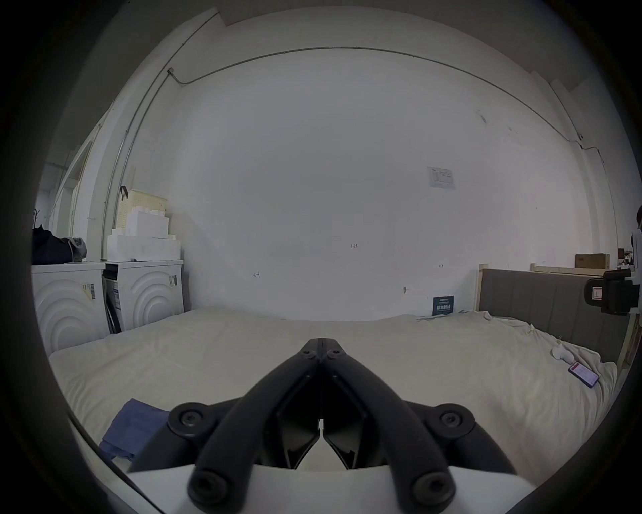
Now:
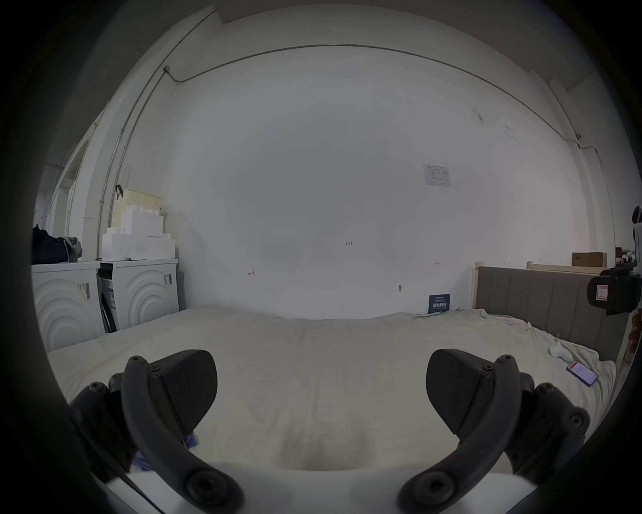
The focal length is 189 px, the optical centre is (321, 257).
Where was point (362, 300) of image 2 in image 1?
[367, 302]
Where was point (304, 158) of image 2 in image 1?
[310, 161]
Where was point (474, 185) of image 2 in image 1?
[478, 188]
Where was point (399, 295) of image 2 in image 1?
[403, 297]
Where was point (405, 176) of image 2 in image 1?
[410, 178]
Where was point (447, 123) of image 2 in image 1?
[451, 125]
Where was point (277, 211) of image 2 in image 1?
[282, 214]
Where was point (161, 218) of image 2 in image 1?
[166, 219]
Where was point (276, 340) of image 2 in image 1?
[282, 341]
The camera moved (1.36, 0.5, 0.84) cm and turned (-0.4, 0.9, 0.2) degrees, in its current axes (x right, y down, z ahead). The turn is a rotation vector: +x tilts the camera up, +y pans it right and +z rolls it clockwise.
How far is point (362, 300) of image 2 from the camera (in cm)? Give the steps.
Same point in image 1: (367, 302)
Lens distortion: small
Without the rotation = (367, 302) rotated by (0.4, -0.9, -0.2) degrees = (364, 300)
Disparity in x = 364 − 362 = 2 px, too small to triangulate
Estimated depth ≈ 116.4 cm
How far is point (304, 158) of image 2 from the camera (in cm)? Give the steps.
Same point in image 1: (310, 161)
Lens distortion: too large to triangulate
Estimated depth ≈ 118.8 cm
